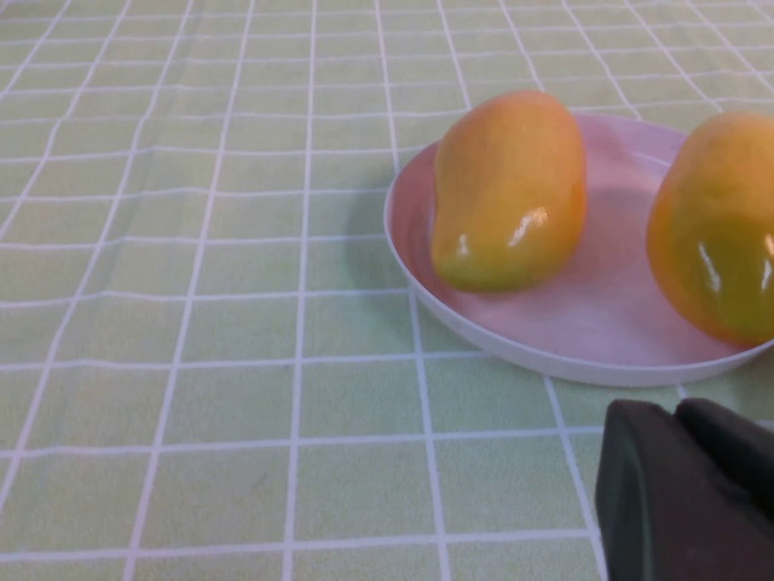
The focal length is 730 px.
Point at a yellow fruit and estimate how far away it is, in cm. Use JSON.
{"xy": [509, 220], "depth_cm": 27.3}
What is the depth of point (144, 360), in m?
0.29
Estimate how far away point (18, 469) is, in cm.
25.2
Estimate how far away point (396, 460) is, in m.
0.25
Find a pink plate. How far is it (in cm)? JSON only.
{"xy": [600, 323], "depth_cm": 29.7}
